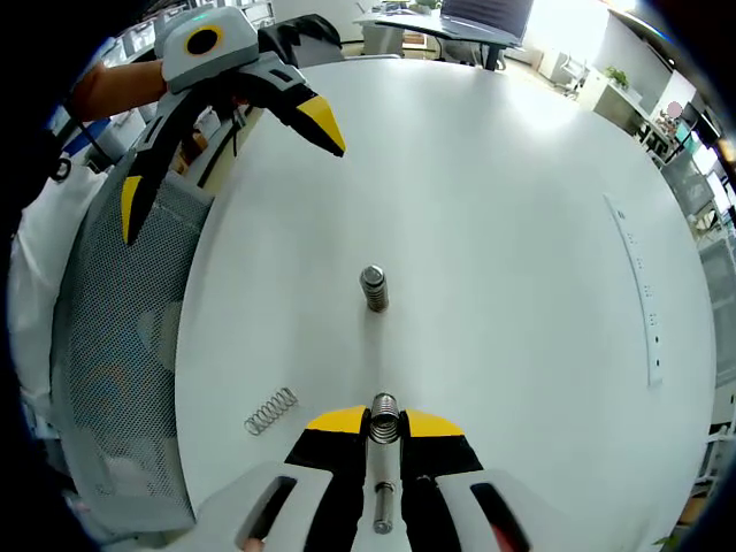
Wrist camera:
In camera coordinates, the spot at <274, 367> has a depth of 0.181 m.
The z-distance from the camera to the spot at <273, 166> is 0.254 m.
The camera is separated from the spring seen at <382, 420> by 0.102 m.
